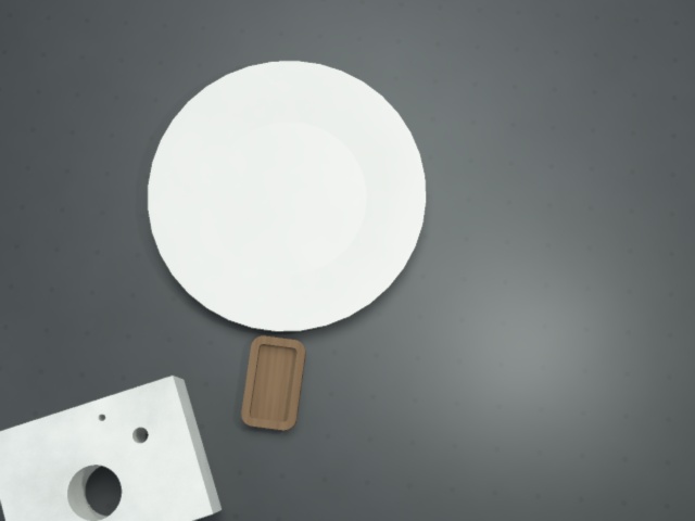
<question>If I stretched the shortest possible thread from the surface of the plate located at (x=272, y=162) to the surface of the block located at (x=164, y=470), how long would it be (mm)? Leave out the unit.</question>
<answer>64</answer>
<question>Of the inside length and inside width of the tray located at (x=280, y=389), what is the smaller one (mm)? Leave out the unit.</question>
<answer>33</answer>
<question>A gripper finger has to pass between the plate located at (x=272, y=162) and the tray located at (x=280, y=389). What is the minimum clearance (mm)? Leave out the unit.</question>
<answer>8</answer>
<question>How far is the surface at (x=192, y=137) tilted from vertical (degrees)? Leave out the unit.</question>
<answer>70</answer>
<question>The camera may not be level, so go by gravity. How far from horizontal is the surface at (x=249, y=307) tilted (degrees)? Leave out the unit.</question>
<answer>20</answer>
